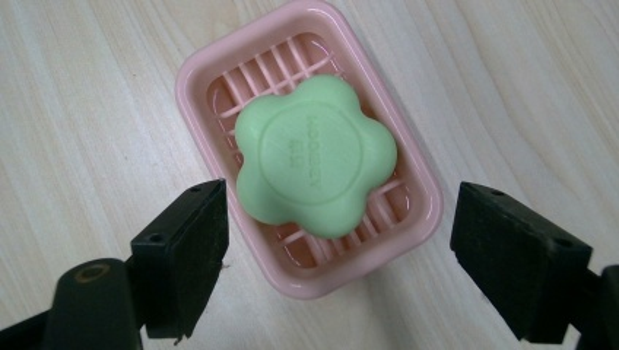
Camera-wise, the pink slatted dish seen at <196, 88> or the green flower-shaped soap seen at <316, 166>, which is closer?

The green flower-shaped soap

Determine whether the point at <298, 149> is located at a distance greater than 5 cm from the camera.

Yes

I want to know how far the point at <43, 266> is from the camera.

17.4 cm

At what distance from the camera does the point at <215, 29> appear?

17.6 cm

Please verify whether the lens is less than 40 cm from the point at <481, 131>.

Yes

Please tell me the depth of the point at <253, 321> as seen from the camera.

16.6 cm

